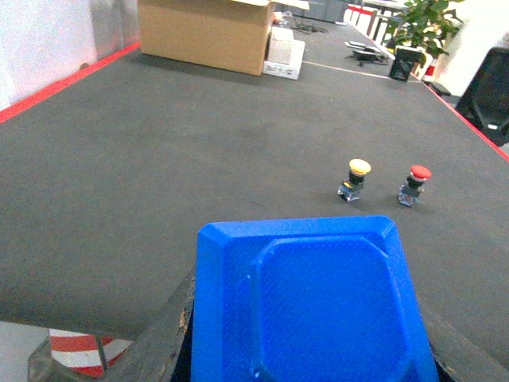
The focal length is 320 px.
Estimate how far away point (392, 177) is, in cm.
74.3
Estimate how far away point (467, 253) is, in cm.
56.4
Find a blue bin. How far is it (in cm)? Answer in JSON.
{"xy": [306, 300], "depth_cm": 6.6}
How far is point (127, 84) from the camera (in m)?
0.952
